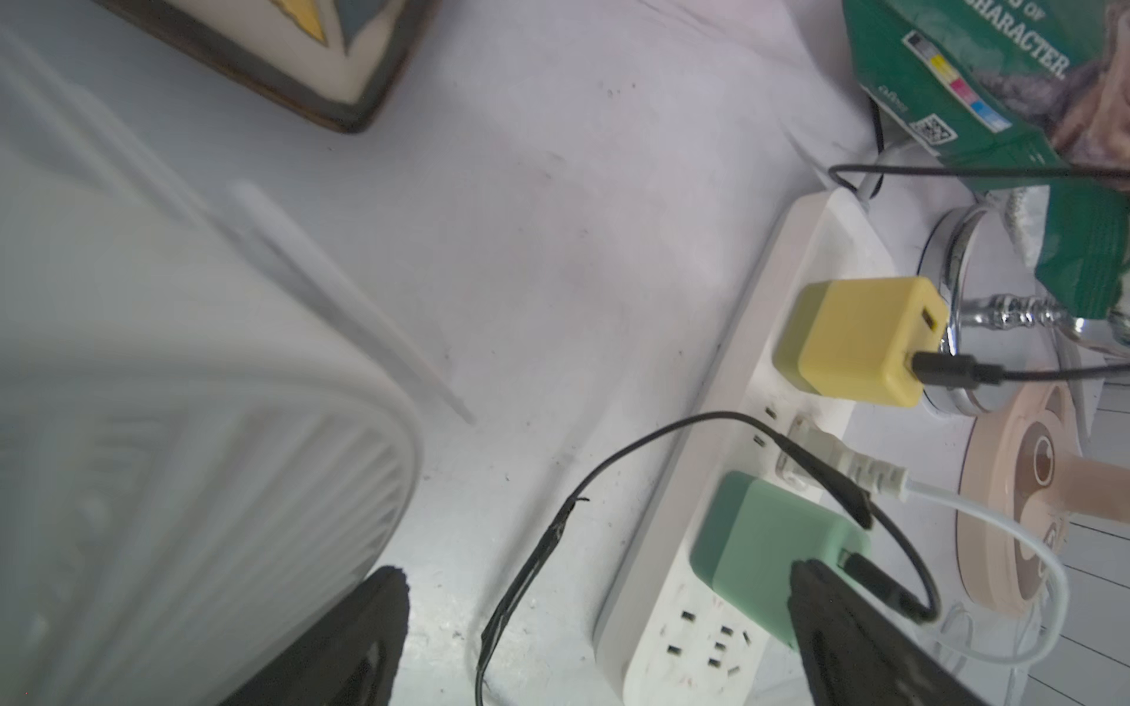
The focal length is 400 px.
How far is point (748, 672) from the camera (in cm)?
17.5
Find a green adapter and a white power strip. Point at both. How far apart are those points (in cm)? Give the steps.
Green adapter: pixel (763, 530), depth: about 13.5 cm
White power strip: pixel (680, 648), depth: about 15.3 cm
Gap in the image plane: about 5.5 cm
Depth gap = 15.3 - 13.5 = 1.8 cm
Distance = sqrt(gap in the image plane^2 + depth gap^2) = sqrt(5.5^2 + 1.8^2) = 5.8 cm
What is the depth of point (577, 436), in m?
0.157
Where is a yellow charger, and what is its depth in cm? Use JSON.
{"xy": [857, 327], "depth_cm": 14.1}
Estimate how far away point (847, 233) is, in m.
0.184
